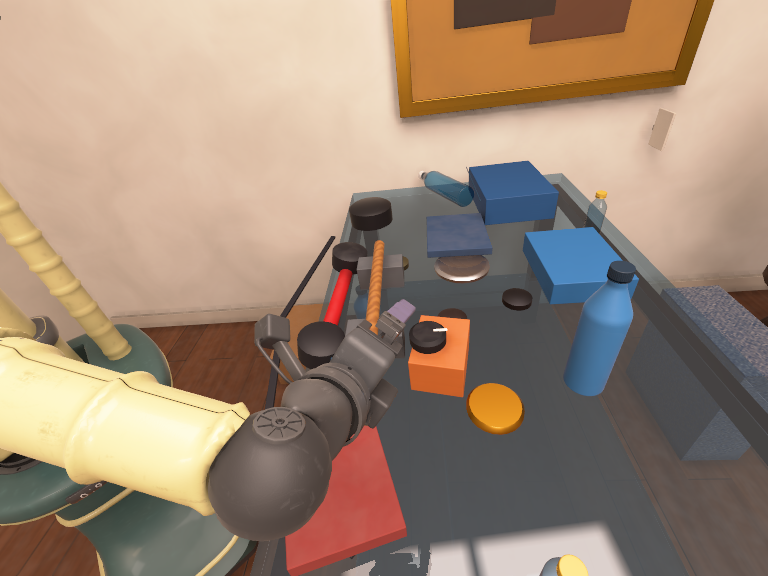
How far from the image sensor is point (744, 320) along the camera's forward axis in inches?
43.05

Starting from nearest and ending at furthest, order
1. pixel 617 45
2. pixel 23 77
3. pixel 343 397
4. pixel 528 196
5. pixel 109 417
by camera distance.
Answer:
1. pixel 109 417
2. pixel 343 397
3. pixel 528 196
4. pixel 617 45
5. pixel 23 77

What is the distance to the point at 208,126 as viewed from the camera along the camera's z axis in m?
1.444

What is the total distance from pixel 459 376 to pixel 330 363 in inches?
14.60

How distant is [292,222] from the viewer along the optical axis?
5.560 ft

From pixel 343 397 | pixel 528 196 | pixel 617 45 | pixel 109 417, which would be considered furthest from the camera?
pixel 617 45

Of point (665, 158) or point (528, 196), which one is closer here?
point (528, 196)

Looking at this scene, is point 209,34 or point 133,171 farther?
point 133,171

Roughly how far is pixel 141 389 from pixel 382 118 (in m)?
1.384

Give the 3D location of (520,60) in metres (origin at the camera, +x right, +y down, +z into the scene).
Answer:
(0.469, -0.782, 1.229)

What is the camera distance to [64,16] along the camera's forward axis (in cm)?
124.1

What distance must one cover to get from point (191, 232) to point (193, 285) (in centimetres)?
34.3

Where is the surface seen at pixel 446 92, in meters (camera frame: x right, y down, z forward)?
(0.227, -0.709, 1.297)

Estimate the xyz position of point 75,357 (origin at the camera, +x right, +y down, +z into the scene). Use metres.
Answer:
(-0.655, 0.147, 0.759)

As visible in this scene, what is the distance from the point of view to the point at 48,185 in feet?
5.342

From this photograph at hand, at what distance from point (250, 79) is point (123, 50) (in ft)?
1.490

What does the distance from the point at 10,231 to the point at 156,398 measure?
604 mm

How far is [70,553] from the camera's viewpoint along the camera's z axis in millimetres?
1210

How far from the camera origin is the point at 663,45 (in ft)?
3.898

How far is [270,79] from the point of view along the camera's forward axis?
1.334 m

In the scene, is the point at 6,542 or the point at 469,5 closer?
the point at 469,5

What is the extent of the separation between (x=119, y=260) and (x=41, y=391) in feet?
6.666

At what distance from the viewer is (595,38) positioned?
3.883ft
